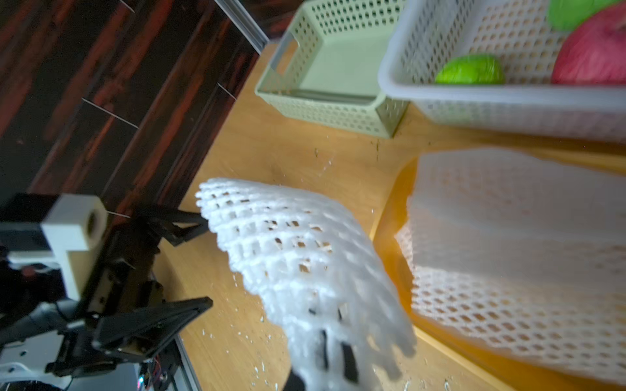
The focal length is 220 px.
Compared with the surface at (95, 186), is the surface at (351, 162) closer to the camera? Yes or no?
yes
Estimate depth: the surface at (299, 342). Round it. Spell it out.
seven centimetres
Compute the depth of the surface at (183, 42) in camera coordinates. Round it. Spell it out.
sixty-one centimetres
I need to know which is nearer the camera, the surface at (365, 93) or the surface at (181, 111).
the surface at (365, 93)
From the surface at (183, 42), how far is the surface at (218, 304)? Round it. Spell it out.
sixty-five centimetres
So how far away from us is the surface at (218, 304) in this picture? Round it. Spell it out.
forty-two centimetres
